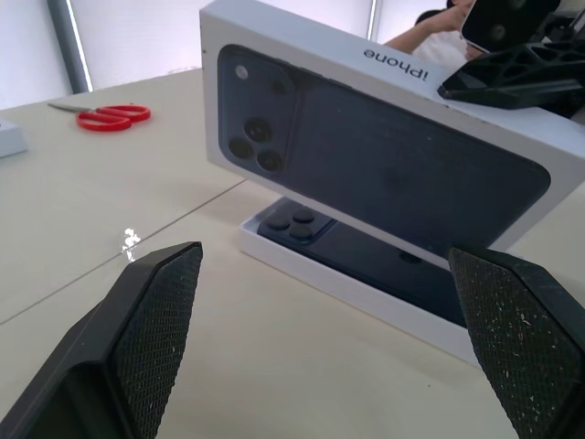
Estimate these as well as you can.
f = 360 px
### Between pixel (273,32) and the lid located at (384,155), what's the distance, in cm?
7.1 cm

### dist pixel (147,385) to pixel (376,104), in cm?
12.9 cm

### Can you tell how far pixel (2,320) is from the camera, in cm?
21.5 cm

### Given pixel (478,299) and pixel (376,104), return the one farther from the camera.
pixel (376,104)

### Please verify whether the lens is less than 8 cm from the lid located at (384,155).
no

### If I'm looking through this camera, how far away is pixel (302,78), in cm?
15.6 cm

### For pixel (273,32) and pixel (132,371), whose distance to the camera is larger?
pixel (273,32)

